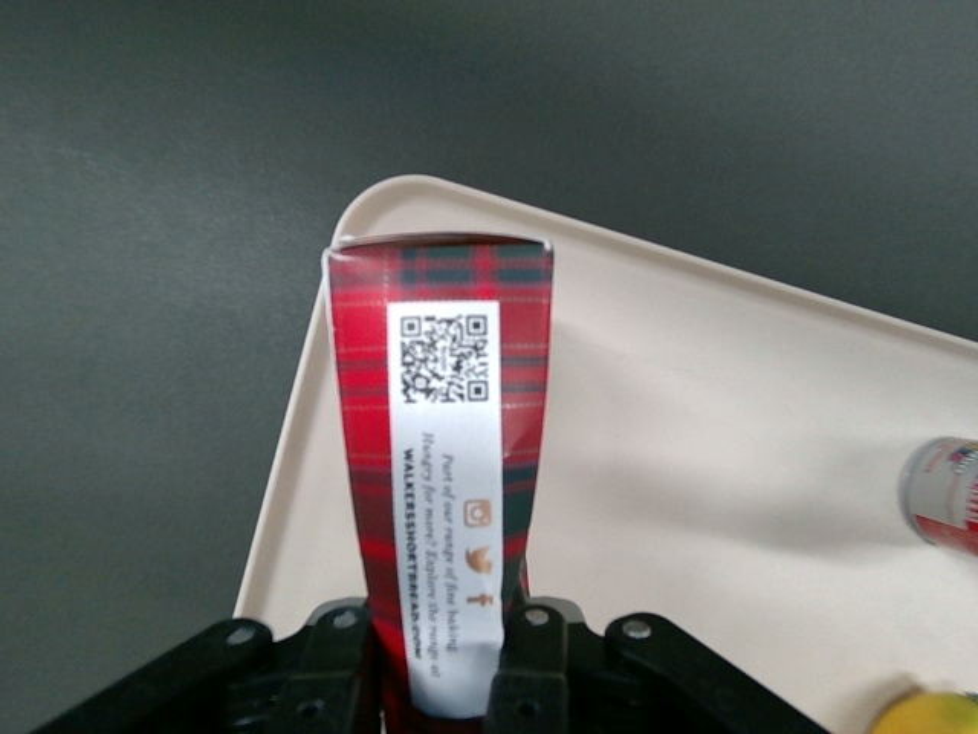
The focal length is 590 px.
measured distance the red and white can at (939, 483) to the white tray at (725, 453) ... 3.8 in
